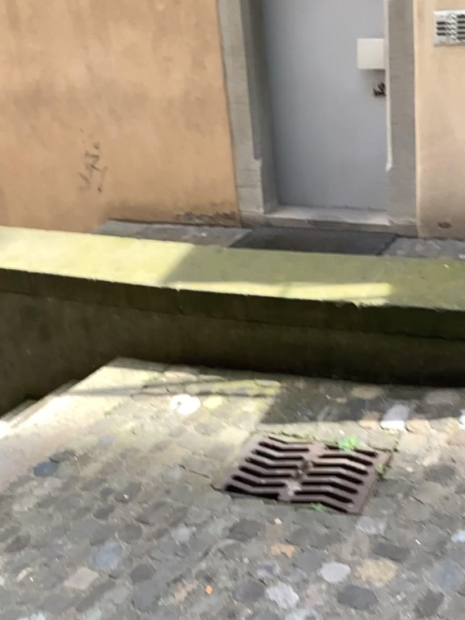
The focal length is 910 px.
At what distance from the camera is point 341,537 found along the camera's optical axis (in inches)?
107

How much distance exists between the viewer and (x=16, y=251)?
14.2 ft

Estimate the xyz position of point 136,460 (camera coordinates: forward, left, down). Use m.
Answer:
(3.24, 0.34, 0.53)

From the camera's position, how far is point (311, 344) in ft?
11.8

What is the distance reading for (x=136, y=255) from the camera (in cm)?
413

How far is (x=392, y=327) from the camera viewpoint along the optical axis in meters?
3.42

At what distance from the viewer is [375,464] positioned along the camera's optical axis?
305 cm

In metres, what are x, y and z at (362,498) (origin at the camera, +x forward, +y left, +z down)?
(2.88, -0.41, 0.59)

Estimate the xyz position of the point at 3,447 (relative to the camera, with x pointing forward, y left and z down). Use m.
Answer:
(3.39, 0.85, 0.51)

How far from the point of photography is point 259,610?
8.02 feet

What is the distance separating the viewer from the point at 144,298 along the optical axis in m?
3.88

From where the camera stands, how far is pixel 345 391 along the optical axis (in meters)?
3.52

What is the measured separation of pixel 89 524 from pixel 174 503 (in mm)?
280
